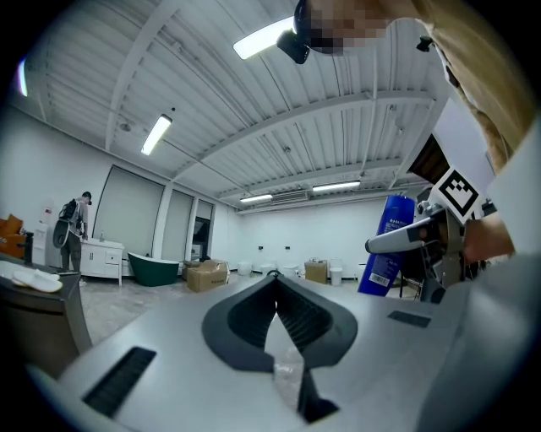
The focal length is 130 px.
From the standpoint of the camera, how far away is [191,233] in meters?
3.61

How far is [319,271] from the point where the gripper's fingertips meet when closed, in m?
3.67

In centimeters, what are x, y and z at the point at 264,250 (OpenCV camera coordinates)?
(-36.8, 136.6, 484.5)

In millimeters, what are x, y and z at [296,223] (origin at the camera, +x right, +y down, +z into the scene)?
(818, 287, 4541)

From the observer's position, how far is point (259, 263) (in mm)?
4808

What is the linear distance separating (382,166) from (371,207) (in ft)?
5.59

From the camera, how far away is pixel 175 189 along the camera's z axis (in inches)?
127.44

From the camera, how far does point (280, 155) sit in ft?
8.31

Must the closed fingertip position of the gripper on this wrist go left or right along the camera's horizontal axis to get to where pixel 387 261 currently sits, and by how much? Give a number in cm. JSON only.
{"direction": "right", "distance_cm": 16.0}

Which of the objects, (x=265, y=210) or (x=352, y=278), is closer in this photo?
(x=352, y=278)

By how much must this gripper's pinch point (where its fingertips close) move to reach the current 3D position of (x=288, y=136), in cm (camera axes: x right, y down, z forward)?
(25.6, -144.6, 190.8)

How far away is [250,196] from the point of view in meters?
4.24

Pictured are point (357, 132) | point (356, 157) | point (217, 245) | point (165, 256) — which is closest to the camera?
point (357, 132)

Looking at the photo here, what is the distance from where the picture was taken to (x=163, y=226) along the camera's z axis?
9.354 ft

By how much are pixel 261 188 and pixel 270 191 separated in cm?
63.1

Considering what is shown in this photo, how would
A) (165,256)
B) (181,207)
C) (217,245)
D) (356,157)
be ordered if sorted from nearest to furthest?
(356,157) < (165,256) < (181,207) < (217,245)

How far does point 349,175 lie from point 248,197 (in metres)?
3.07

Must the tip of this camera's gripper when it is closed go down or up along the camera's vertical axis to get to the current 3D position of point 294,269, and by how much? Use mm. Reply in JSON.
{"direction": "down", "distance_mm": 1610}

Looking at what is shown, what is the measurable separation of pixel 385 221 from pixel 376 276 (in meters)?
0.09

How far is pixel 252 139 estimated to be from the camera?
6.850 feet

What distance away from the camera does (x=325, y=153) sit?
93.24 inches

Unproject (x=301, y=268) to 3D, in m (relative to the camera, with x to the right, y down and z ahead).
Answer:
(0.940, 1.822, 4.081)

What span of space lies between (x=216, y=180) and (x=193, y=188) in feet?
2.78

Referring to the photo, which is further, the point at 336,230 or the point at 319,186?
the point at 336,230

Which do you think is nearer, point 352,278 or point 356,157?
point 356,157

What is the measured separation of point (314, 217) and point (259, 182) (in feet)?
7.15

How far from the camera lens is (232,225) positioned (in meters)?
5.14
